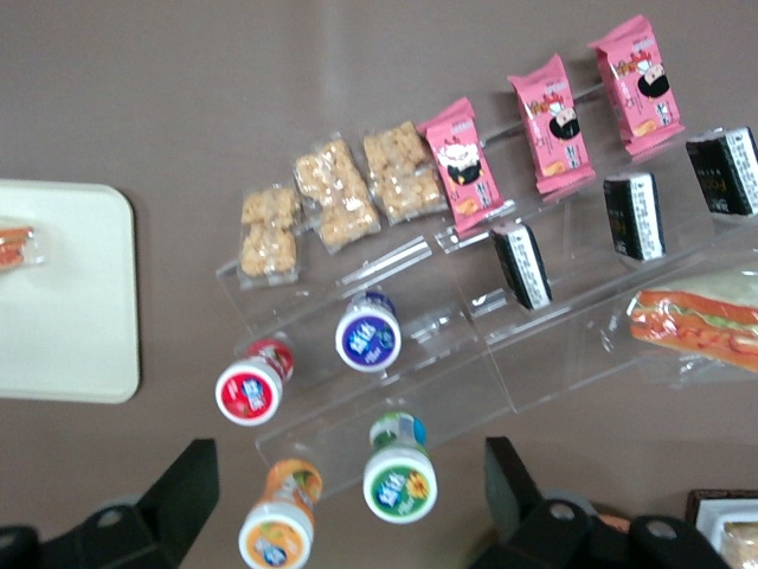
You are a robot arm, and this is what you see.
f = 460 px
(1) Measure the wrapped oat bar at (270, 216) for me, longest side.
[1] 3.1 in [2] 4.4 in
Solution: 2
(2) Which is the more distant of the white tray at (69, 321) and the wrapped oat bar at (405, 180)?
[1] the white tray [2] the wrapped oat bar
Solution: 1
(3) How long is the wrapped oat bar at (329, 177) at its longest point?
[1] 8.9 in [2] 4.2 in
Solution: 2
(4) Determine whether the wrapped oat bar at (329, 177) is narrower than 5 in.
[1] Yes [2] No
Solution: 1
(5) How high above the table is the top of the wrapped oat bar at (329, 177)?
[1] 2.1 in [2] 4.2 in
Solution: 1
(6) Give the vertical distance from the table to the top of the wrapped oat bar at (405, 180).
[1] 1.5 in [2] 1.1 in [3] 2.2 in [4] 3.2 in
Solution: 3
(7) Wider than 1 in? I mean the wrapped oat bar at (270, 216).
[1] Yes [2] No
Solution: 1
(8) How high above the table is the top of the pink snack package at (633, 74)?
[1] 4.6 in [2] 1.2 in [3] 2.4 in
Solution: 3
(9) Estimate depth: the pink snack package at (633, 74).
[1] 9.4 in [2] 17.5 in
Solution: 2
